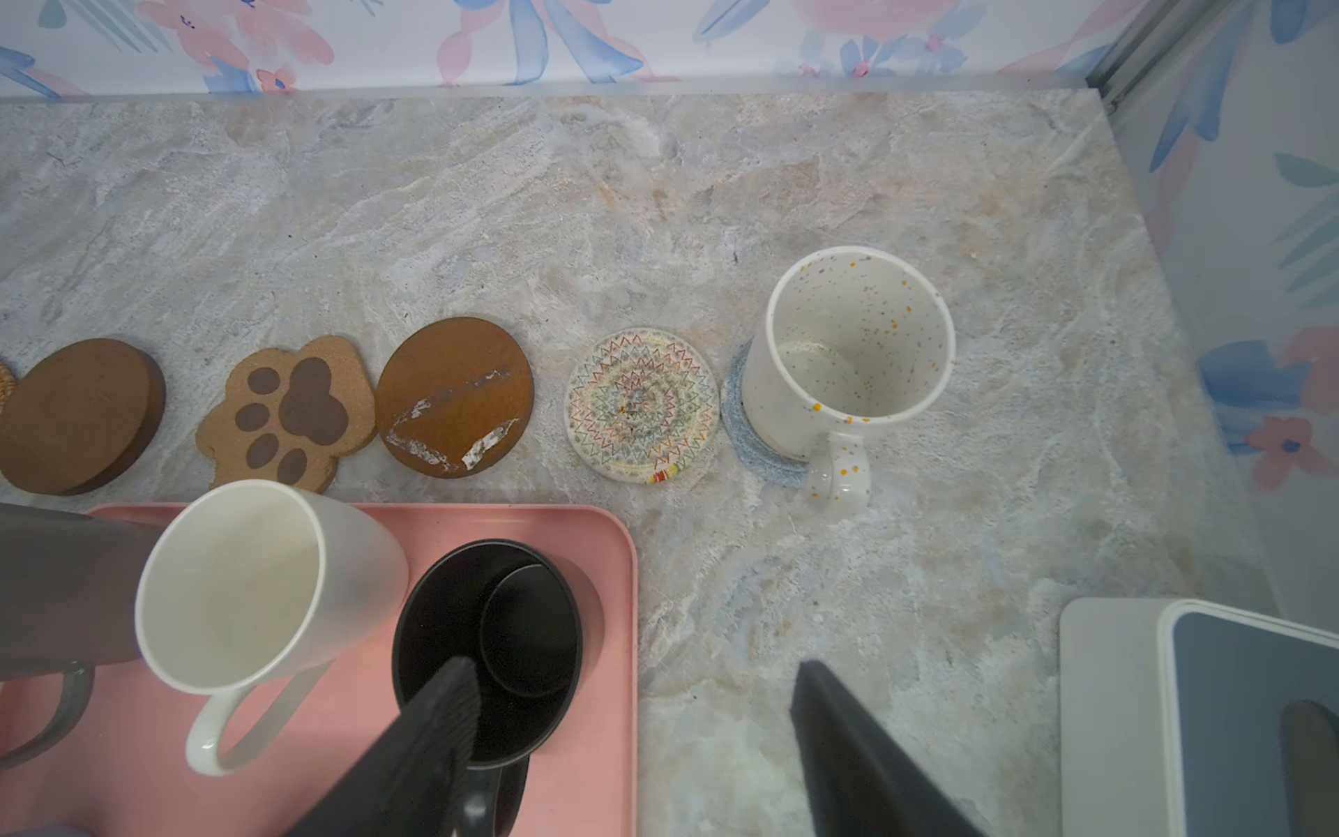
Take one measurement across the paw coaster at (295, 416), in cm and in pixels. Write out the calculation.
True size ≈ 12.5 cm
Edges: (196, 440), (373, 403)
Size in pixels = √((373 − 196)² + (440 − 403)²) = 181 px
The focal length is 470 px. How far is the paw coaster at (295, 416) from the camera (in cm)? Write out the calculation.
Depth = focal length × true size / size in pixels = 470 × 12.5 / 181 = 32.5 cm
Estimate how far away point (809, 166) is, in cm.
39.2
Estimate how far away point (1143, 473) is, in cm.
30.5
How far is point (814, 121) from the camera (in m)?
0.407
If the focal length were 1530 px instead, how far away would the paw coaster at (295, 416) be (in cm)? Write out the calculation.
Depth = focal length × true size / size in pixels = 1530 × 12.5 / 181 = 105.7 cm
